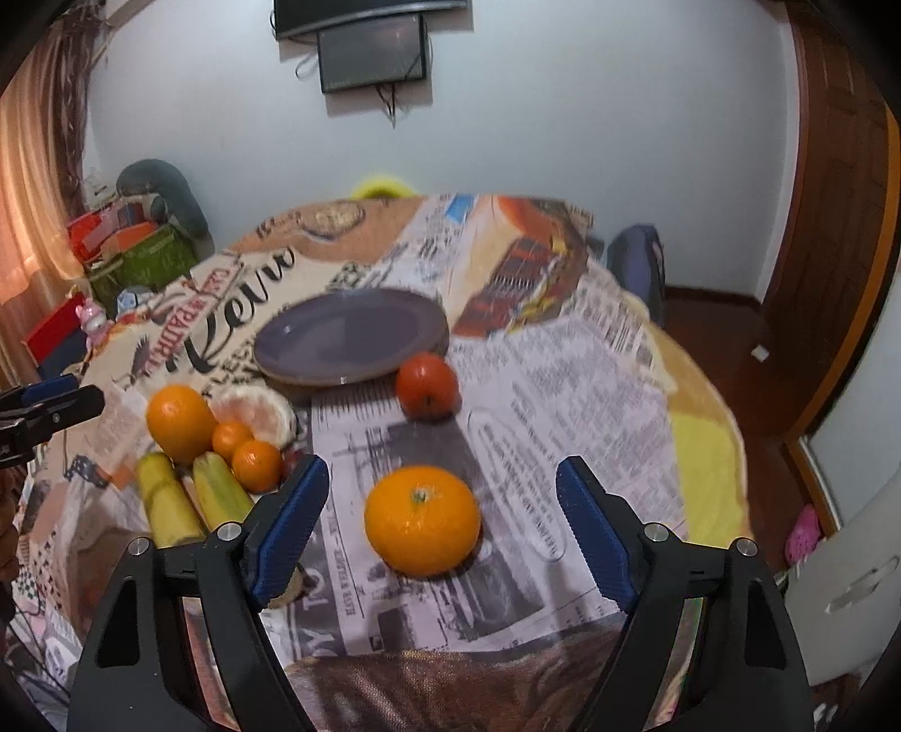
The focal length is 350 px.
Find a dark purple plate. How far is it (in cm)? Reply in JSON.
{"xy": [348, 337], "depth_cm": 34.6}
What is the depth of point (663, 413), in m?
0.247
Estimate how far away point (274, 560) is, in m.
0.067
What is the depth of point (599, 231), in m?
1.311
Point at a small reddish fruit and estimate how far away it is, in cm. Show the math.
Pixel: (427, 387)
Edge pixels: (416, 355), (437, 418)
Size in pixels = √((437 − 416)² + (418 − 355)²) = 66 px
Physical size ≈ 5.0 cm
Depth = focal length × physical size / size in pixels = 350 × 5.0 / 66 = 26.5 cm
